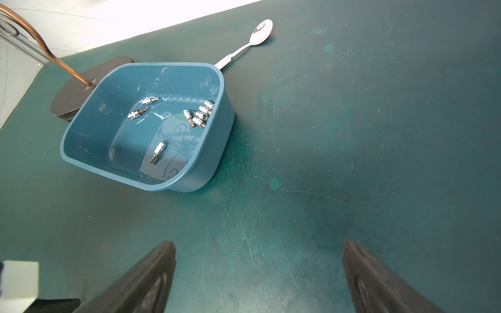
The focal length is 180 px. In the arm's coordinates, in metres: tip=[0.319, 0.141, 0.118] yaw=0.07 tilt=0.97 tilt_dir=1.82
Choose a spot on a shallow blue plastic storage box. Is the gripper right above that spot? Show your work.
Shallow blue plastic storage box: pixel (216, 141)
Spot straight below the gripper: (280, 253)
Offset right in the picture ≈ -0.068 m
Offset up in the picture ≈ 0.118 m
Picture right, in the arm's axes = (cos(yaw), sin(yaw)) = (cos(0.07), sin(0.07)) = (0.998, 0.070)
Picture up, in the arm's axes = (-sin(yaw), cos(yaw)) = (-0.070, 0.998)
Move = offset right × picture right + offset up × picture up = -0.068 × (0.998, 0.070) + 0.118 × (-0.070, 0.998) = (-0.076, 0.113) m
Target = tip + move = (0.319, 0.141) + (-0.076, 0.113) = (0.243, 0.254) m
Length of the move = √((-0.076)² + 0.113²) = 0.136 m
Lined up (within 0.02 m)? 0.136 ≥ 0.02, so no
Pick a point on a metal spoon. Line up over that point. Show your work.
Metal spoon: pixel (252, 40)
Spot straight below the gripper: (280, 253)
Offset right in the picture ≈ -0.028 m
Offset up in the picture ≈ 0.331 m
Picture right, in the arm's axes = (cos(yaw), sin(yaw)) = (cos(0.07), sin(0.07)) = (0.998, 0.070)
Picture up, in the arm's axes = (-sin(yaw), cos(yaw)) = (-0.070, 0.998)
Move = offset right × picture right + offset up × picture up = -0.028 × (0.998, 0.070) + 0.331 × (-0.070, 0.998) = (-0.051, 0.328) m
Target = tip + move = (0.319, 0.141) + (-0.051, 0.328) = (0.268, 0.469) m
Length of the move = √((-0.051)² + 0.328²) = 0.332 m
Lined up already (within 0.02 m)? 0.332 ≥ 0.02, so no
